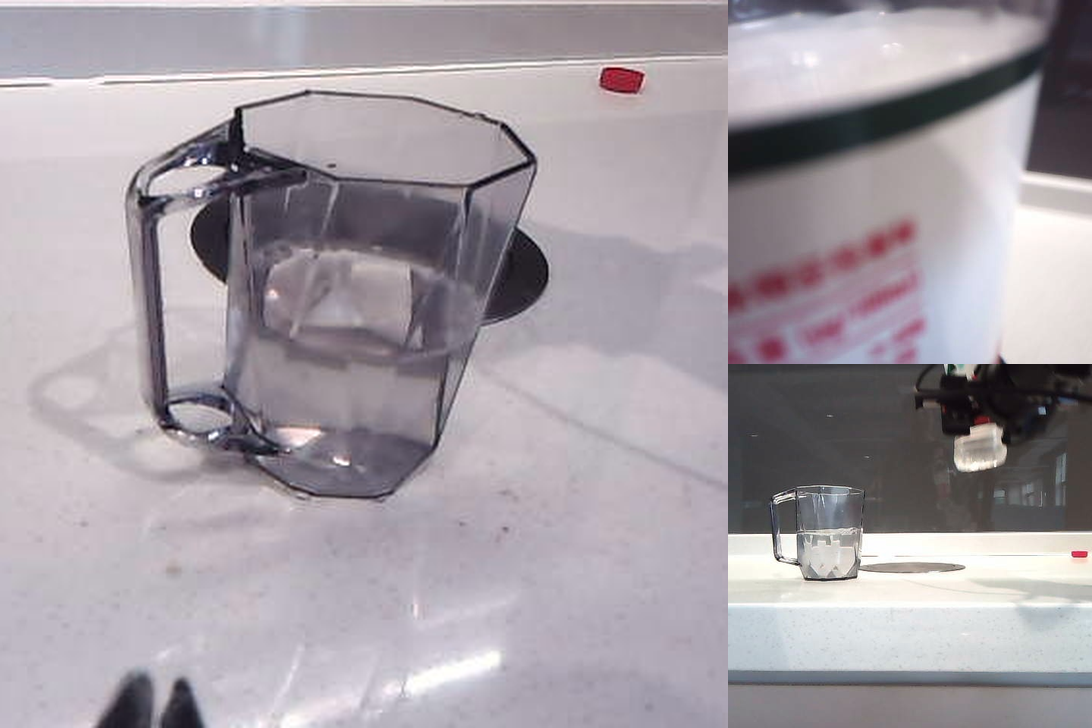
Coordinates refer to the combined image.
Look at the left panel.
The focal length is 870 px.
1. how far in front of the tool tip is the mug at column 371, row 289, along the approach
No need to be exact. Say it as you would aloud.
fourteen centimetres
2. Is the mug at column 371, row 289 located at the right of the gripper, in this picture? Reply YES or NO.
YES
